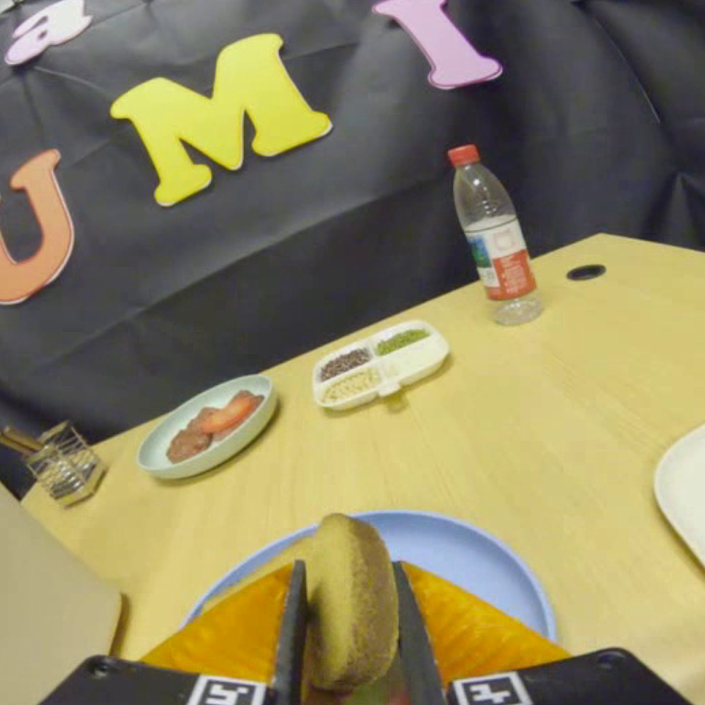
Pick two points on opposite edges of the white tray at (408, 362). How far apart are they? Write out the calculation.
True span ~ 17.1 cm
Edge pixels: (312, 391), (444, 339)
Span in the image = sqrt((444 - 312)**2 + (391 - 339)**2) = 142 px
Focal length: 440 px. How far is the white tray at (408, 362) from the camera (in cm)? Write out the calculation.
Distance = focal length * true span / span in the image = 440 * 17.1 / 142 = 53.0 cm
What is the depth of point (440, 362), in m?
0.468
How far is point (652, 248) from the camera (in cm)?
55.6
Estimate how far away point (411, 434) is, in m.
0.384
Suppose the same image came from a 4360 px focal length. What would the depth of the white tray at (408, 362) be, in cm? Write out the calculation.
Distance = focal length * true span / span in the image = 4360 * 17.1 / 142 = 525.0 cm
